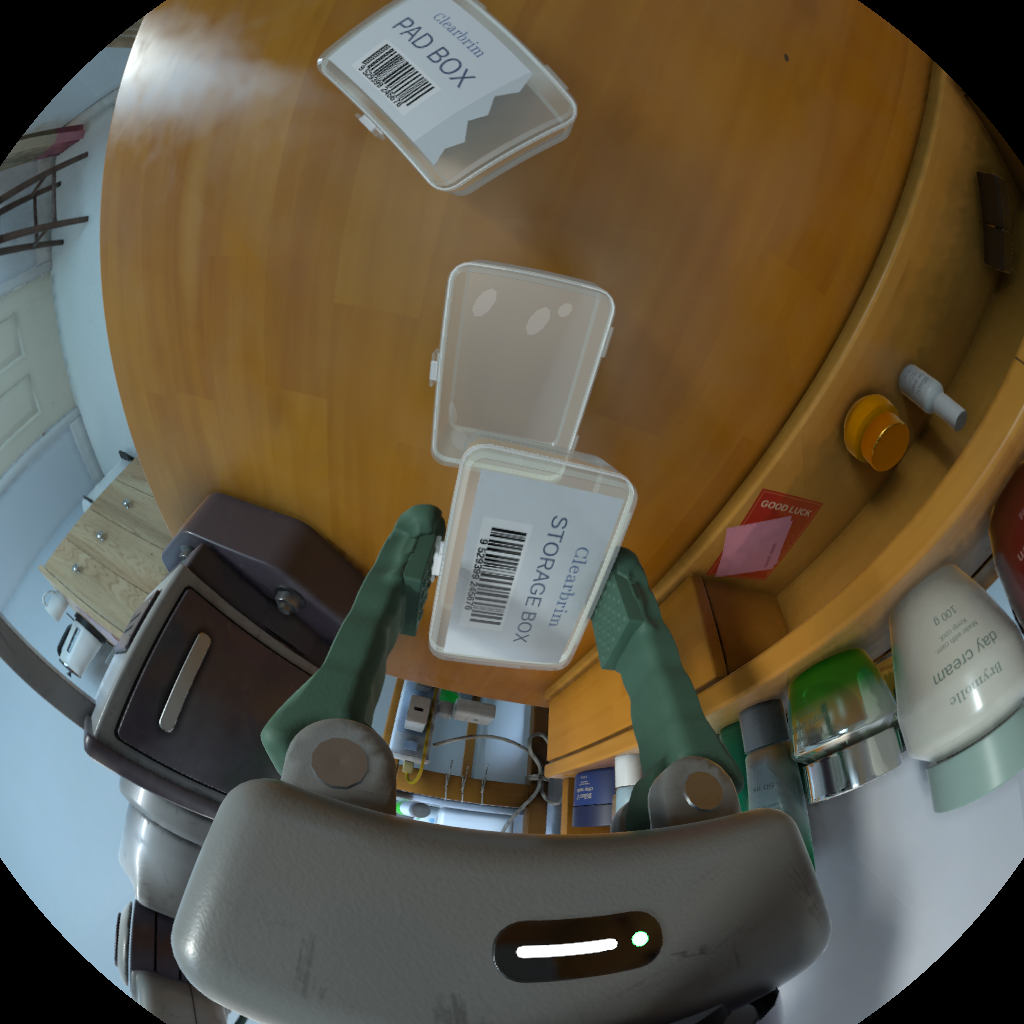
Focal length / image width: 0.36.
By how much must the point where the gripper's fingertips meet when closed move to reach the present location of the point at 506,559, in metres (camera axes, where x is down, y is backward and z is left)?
(-0.004, 0.020, 0.004)

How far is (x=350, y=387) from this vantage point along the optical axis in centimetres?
17.0

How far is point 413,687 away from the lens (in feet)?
1.66

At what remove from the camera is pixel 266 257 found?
0.398 ft

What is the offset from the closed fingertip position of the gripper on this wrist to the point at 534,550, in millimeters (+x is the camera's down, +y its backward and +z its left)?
(-7, 21, -4)

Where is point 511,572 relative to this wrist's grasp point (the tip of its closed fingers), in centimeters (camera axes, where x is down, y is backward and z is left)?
(0.0, 1.8, 0.3)

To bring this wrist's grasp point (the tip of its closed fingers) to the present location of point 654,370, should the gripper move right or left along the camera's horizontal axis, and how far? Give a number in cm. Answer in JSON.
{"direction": "right", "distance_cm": 6.3}

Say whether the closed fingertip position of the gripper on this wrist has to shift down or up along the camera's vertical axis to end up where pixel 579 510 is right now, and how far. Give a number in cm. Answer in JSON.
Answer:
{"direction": "up", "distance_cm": 1.9}

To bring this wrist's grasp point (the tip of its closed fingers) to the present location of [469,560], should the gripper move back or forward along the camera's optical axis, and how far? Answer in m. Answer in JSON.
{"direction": "back", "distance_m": 0.022}

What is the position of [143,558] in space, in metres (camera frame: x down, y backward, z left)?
(0.156, -0.805, 1.236)

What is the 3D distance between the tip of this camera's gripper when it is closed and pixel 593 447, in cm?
8.2

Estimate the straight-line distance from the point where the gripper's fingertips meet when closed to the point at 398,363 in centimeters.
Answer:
10.9

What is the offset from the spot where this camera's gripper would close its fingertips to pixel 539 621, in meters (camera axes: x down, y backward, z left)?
(0.019, 0.009, -0.007)

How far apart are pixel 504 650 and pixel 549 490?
0.205 feet

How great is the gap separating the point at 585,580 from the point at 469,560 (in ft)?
0.13

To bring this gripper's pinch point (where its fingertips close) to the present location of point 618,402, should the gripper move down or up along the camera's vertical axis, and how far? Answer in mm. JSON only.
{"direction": "up", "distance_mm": 71}

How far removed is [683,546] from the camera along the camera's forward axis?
22.8cm

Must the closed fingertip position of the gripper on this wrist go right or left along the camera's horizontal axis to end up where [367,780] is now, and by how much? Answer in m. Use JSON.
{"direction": "left", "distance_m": 0.024}

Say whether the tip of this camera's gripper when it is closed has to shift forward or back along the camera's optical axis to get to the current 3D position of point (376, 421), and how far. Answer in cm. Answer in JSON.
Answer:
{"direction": "forward", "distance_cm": 4.9}

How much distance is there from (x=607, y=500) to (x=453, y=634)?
0.07 metres
